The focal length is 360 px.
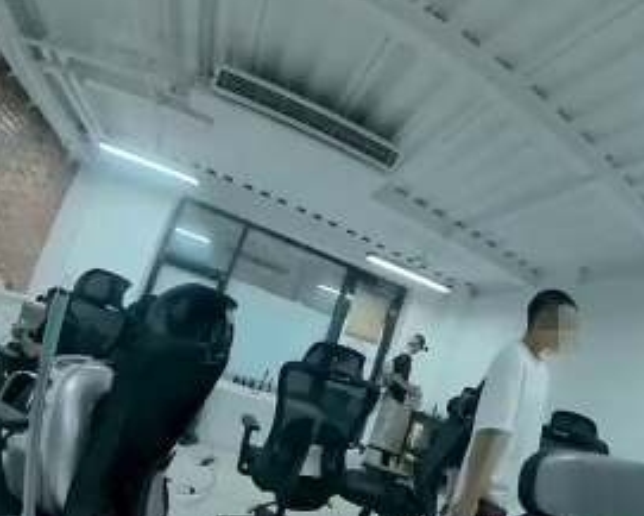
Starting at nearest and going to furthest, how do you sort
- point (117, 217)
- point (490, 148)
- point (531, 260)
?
point (490, 148) → point (531, 260) → point (117, 217)

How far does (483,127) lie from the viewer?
2.29 metres

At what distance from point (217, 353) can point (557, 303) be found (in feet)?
3.75

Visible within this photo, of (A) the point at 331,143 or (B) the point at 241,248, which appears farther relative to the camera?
(B) the point at 241,248

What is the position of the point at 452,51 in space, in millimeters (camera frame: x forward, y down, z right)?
(1709, -1080, 600)

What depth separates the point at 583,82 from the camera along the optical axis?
163.5 cm

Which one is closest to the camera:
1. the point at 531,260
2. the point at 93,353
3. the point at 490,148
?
the point at 93,353

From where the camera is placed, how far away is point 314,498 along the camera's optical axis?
1.44m

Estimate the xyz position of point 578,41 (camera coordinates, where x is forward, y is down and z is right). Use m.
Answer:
(1.460, -1.174, 1.176)

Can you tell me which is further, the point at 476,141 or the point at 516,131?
the point at 476,141

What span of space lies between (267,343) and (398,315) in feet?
6.12

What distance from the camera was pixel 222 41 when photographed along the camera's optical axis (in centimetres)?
246.9

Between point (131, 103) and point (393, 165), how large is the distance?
2694 millimetres

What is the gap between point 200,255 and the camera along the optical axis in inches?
186.75

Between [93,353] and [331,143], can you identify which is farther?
[331,143]

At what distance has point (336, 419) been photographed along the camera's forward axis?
156.5 centimetres

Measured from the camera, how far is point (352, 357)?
5.445 feet

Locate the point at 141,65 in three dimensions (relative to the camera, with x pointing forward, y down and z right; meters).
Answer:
(2.632, -1.461, -1.363)

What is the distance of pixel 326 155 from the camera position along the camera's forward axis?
2793 mm

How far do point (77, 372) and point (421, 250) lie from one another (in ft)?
13.59

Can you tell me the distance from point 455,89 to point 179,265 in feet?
12.41

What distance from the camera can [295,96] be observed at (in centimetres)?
245.8

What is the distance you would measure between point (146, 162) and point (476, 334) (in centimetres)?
431.3
